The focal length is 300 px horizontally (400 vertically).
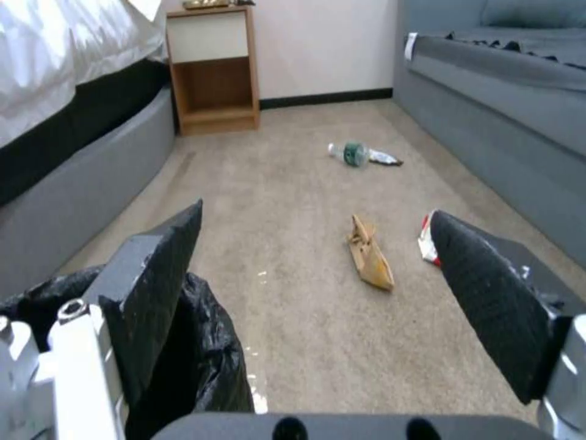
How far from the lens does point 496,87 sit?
88.6 cm

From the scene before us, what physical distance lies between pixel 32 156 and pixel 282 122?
1119 mm

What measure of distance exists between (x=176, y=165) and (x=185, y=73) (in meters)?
0.523

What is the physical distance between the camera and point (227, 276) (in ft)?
2.373

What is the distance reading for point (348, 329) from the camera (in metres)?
0.589

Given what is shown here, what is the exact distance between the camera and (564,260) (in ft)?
2.318

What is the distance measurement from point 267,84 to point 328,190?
98.5 cm

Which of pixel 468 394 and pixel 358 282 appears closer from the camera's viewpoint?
pixel 468 394

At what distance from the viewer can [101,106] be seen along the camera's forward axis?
0.944 metres

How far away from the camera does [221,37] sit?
4.571ft

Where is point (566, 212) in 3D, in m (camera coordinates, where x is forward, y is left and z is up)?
(0.699, -0.637, 0.012)

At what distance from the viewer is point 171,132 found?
1.415 meters

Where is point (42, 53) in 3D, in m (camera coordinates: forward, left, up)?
(0.655, 0.556, 0.275)

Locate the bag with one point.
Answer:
(201,366)

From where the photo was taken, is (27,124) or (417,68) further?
(417,68)

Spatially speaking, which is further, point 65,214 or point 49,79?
point 65,214

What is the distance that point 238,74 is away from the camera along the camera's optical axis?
1727 millimetres

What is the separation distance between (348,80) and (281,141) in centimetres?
66.4
